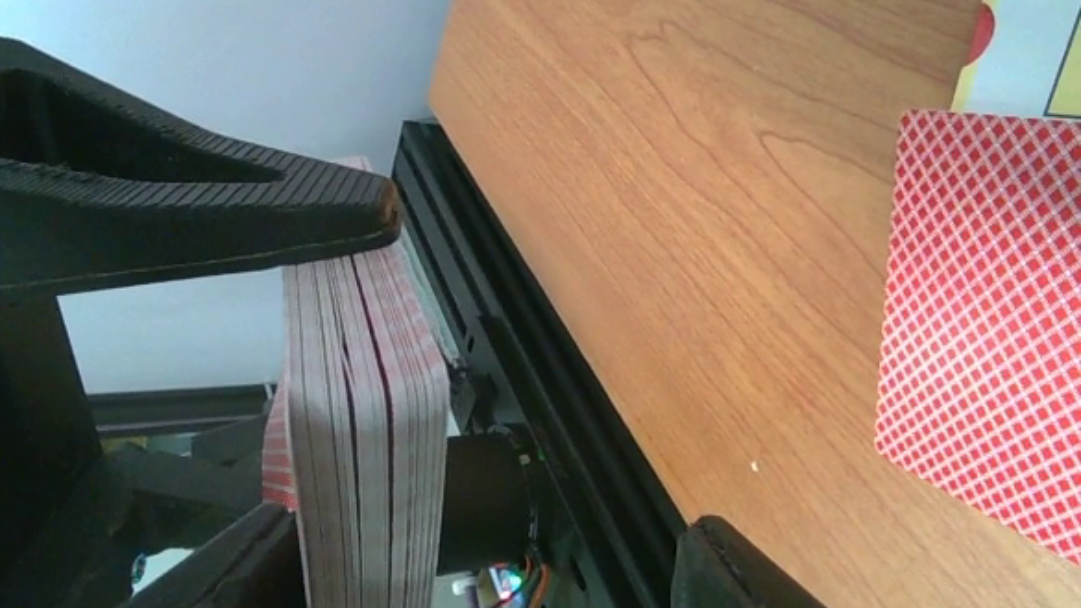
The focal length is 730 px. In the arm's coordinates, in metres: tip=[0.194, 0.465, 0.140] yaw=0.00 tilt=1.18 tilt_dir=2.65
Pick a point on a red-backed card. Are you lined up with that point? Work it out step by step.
Red-backed card: pixel (980, 359)
Spot straight below the gripper: (1044, 467)
Error right in the image ≈ -0.009 m
Error up in the image ≈ 0.021 m
Image right, in the arm's axes = (cos(yaw), sin(yaw)) = (cos(0.00), sin(0.00)) = (1.000, 0.000)
Image up, in the arm's axes = (-sin(yaw), cos(yaw)) = (0.000, 1.000)
Move = error right × image right + error up × image up = -0.009 × (1.000, 0.000) + 0.021 × (0.000, 1.000) = (-0.009, 0.021) m
New position = tip + move = (0.194, 0.465) + (-0.009, 0.021) = (0.185, 0.486) m
Distance to move = √((-0.009)² + 0.021²) = 0.023 m
Lined up (within 0.02 m)? 0.023 ≥ 0.02, so no
